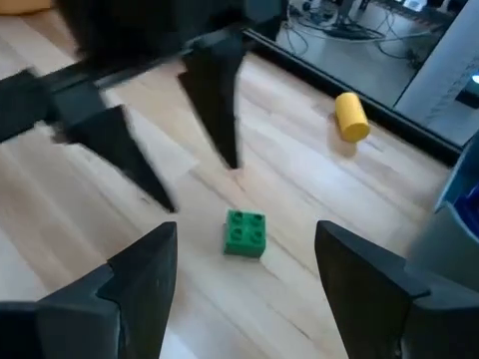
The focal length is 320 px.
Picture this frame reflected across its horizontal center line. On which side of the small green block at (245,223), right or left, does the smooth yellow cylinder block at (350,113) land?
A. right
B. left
A
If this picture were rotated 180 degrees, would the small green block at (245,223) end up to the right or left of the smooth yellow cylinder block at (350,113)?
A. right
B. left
A
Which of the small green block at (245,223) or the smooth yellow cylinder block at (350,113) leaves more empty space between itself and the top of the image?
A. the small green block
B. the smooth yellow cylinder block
A
